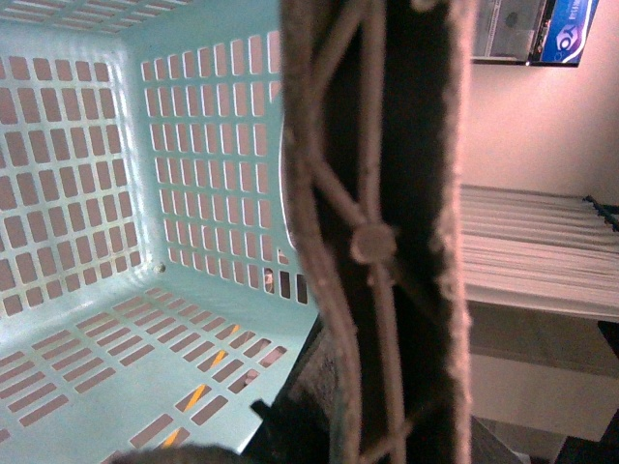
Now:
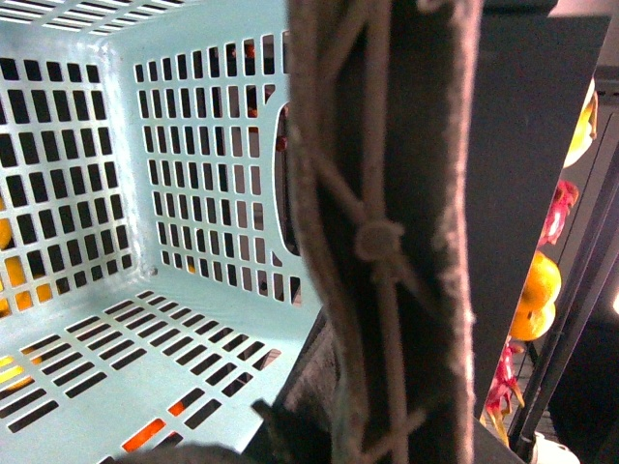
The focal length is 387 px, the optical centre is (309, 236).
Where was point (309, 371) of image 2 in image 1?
moved
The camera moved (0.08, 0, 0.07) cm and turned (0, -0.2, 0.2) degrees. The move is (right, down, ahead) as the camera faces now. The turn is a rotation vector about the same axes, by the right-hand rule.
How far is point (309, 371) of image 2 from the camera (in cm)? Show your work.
Same point in image 1: it moved, so can't triangulate
Depth ≈ 7.0 cm
